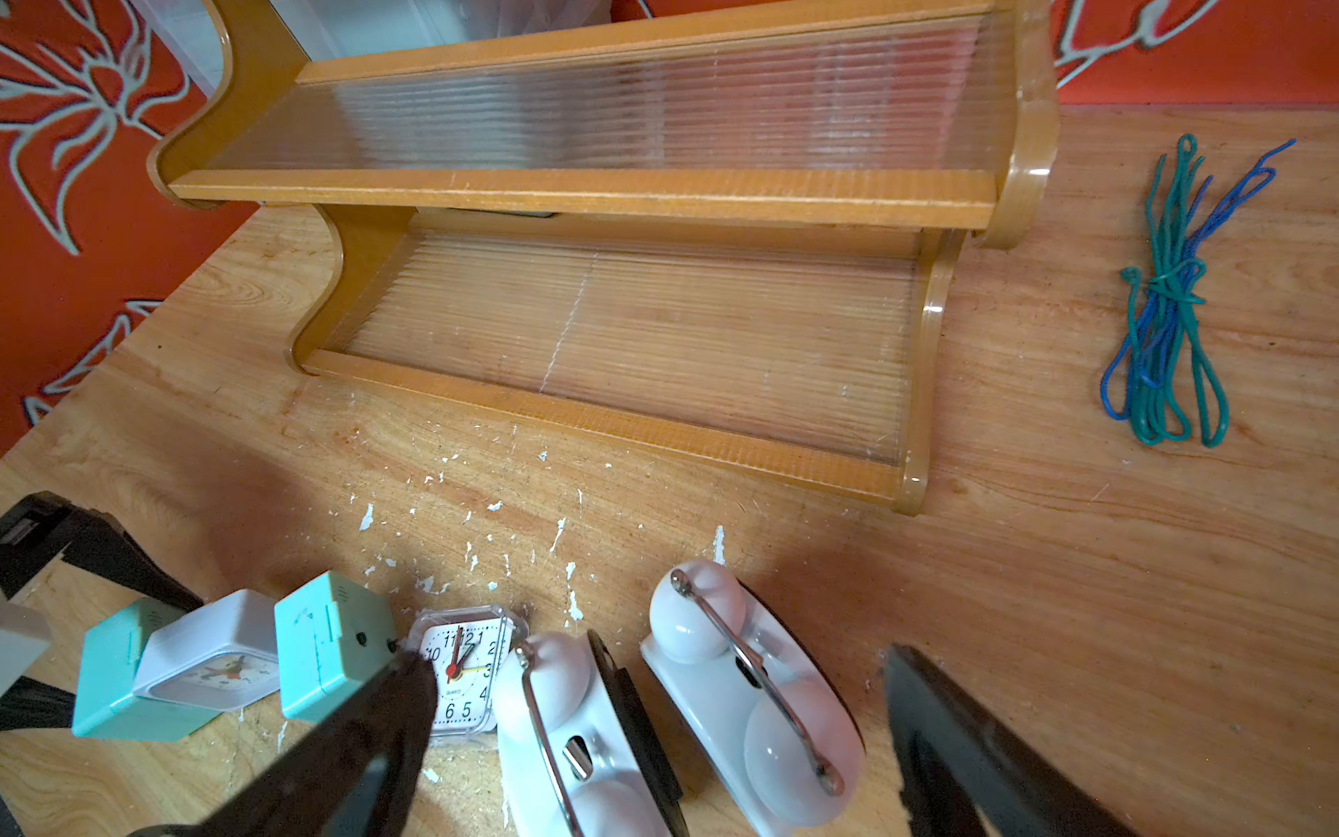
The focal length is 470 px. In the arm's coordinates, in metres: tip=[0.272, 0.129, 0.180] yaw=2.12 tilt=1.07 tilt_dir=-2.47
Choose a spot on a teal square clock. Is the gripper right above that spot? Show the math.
Teal square clock: at (332, 623)
Spot straight below the gripper: (707, 705)
Error right in the image ≈ -0.195 m
Error up in the image ≈ 0.036 m
Image right, in the arm's axes = (cos(yaw), sin(yaw)) = (cos(2.12), sin(2.12)) = (-0.522, 0.853)
Image up, in the arm's axes = (-sin(yaw), cos(yaw)) = (-0.853, -0.522)
Move = error right × image right + error up × image up = -0.195 × (-0.522, 0.853) + 0.036 × (-0.853, -0.522) = (0.071, -0.185) m
Target = tip + move = (0.272, 0.129) + (0.071, -0.185) = (0.343, -0.056) m
Distance to move = √(0.071² + (-0.185)²) = 0.198 m
Lined up (within 0.02 m)? 0.198 ≥ 0.02, so no
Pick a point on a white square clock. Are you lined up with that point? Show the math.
White square clock: at (211, 658)
Spot straight below the gripper: (707, 705)
Error right in the image ≈ -0.267 m
Error up in the image ≈ 0.023 m
Image right, in the arm's axes = (cos(yaw), sin(yaw)) = (cos(2.12), sin(2.12)) = (-0.522, 0.853)
Image up, in the arm's axes = (-sin(yaw), cos(yaw)) = (-0.853, -0.522)
Move = error right × image right + error up × image up = -0.267 × (-0.522, 0.853) + 0.023 × (-0.853, -0.522) = (0.120, -0.240) m
Target = tip + move = (0.272, 0.129) + (0.120, -0.240) = (0.392, -0.111) m
Distance to move = √(0.120² + (-0.240)²) = 0.268 m
Lined up (within 0.02 m)? 0.268 ≥ 0.02, so no
